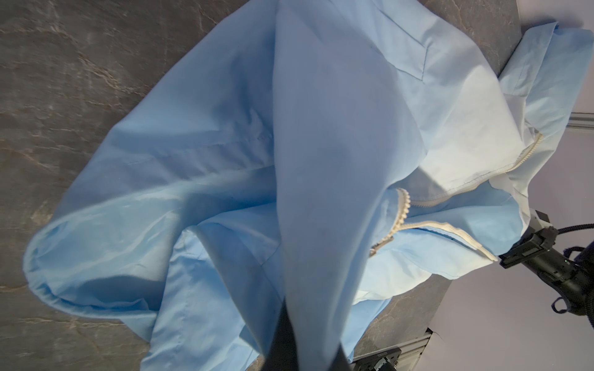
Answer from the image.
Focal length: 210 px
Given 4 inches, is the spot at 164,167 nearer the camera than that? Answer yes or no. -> No
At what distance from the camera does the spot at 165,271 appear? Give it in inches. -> 6.5 inches
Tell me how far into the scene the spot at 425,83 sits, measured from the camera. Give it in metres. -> 0.229 metres
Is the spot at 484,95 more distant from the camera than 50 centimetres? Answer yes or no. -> No
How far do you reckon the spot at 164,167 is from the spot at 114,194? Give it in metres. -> 0.032 metres
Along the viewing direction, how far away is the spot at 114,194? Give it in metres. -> 0.132 metres
